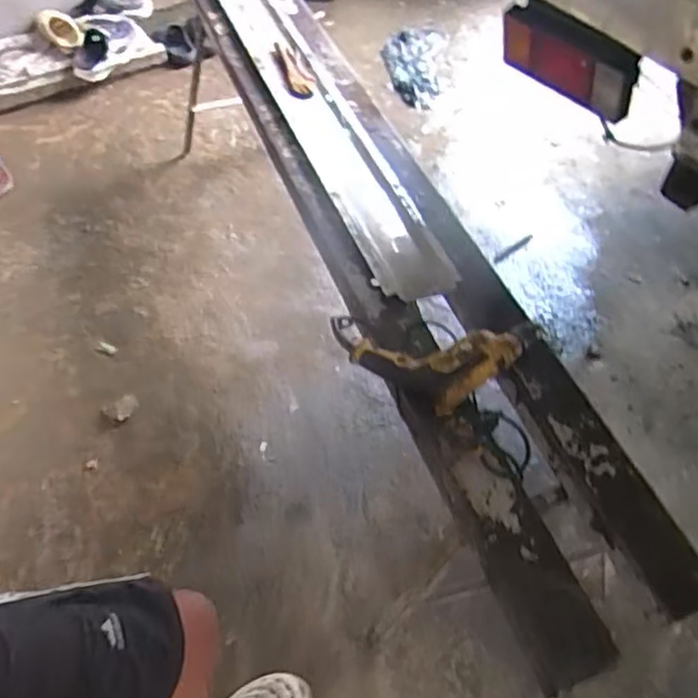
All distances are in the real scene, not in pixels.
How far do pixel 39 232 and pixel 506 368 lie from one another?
1425 mm

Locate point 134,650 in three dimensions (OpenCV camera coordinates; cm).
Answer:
(-19.5, 27.5, 60.9)

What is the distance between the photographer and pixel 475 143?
2.280 m

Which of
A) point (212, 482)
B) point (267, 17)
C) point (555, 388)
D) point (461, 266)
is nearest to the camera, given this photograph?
point (555, 388)

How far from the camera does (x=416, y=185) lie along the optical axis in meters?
1.311

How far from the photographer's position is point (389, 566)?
132.5 centimetres

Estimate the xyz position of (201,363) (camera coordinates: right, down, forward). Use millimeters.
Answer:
(-366, 36, 1641)

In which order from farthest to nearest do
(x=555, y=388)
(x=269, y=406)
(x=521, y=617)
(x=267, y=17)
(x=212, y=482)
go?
(x=267, y=17) > (x=269, y=406) > (x=212, y=482) > (x=555, y=388) > (x=521, y=617)

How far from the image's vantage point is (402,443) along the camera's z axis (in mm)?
1544

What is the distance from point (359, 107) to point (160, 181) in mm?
795

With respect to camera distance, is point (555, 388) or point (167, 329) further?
point (167, 329)

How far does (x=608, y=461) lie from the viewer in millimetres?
963

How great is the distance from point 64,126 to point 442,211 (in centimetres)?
153.6

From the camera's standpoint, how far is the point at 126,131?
7.042ft

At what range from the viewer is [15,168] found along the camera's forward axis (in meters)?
2.008

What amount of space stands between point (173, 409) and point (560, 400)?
93.4 cm

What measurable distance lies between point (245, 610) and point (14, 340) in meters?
0.889

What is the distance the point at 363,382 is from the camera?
160.9 cm

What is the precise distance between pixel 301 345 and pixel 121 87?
51.27 inches

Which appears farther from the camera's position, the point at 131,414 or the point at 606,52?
the point at 131,414

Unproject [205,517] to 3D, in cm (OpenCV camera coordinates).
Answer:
(-30.6, 35.9, 141.1)

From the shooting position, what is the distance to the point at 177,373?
1619 mm

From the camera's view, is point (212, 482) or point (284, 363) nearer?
point (212, 482)
